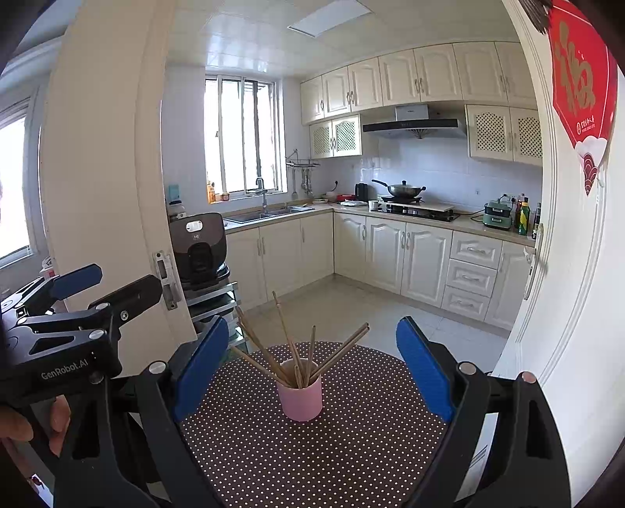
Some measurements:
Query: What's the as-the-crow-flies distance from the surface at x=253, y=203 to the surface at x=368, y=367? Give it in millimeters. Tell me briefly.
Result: The estimated distance from the surface at x=368, y=367 to the surface at x=253, y=203 is 2121 mm.
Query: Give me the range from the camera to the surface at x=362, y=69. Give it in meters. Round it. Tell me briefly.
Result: The camera is separated from the surface at x=362, y=69 by 1.77 m.
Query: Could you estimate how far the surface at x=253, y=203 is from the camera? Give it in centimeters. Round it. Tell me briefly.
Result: The surface at x=253, y=203 sits 234 cm from the camera.
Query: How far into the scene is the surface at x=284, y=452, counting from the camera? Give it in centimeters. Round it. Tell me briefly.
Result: The surface at x=284, y=452 lies at roughly 31 cm from the camera.
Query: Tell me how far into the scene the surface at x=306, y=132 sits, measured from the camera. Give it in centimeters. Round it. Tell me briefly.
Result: The camera sees the surface at x=306, y=132 at a depth of 264 cm.
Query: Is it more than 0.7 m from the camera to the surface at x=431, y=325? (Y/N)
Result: Y
